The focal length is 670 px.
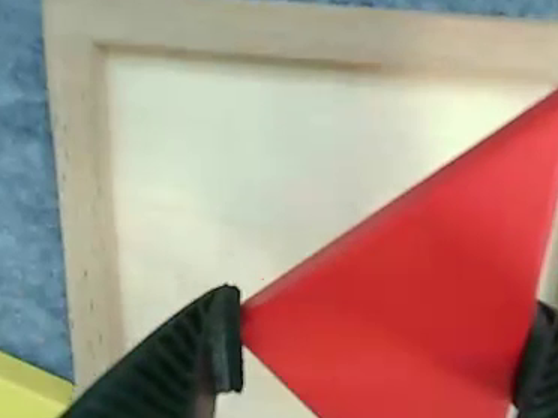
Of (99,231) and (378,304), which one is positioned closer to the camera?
(378,304)

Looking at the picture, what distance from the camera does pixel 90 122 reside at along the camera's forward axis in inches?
5.63

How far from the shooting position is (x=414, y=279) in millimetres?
103

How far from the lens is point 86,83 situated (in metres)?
0.14

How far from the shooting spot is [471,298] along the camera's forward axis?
103mm

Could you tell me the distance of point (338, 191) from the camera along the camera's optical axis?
14.9cm

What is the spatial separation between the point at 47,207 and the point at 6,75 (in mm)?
31

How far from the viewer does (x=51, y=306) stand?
170 mm

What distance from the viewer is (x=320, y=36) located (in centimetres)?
13.1

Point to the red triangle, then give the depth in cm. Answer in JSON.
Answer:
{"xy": [432, 291], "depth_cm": 10.4}

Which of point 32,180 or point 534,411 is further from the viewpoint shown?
point 32,180

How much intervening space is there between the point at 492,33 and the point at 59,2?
8.4 cm

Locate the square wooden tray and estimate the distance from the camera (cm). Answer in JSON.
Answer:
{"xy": [74, 170], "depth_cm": 14.7}

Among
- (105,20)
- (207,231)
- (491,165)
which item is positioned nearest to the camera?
(491,165)

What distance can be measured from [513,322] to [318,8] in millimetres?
68

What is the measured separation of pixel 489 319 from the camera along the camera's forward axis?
0.345 feet

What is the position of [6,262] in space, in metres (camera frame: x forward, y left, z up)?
(0.166, 0.064, -0.013)

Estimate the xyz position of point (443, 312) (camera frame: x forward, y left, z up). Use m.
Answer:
(0.106, -0.026, -0.016)
